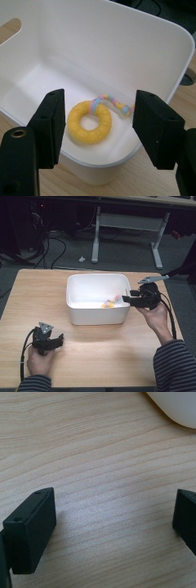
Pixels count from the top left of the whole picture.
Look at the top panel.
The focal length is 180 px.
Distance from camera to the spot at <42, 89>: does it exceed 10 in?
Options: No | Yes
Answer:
Yes
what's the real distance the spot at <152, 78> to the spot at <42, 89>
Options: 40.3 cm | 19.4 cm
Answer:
19.4 cm
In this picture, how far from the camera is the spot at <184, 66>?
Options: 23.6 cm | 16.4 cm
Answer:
16.4 cm
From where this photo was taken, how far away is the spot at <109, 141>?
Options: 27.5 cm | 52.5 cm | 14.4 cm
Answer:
27.5 cm
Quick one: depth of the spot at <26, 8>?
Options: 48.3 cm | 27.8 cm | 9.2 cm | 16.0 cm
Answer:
27.8 cm
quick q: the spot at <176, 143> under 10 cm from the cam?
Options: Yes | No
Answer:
Yes
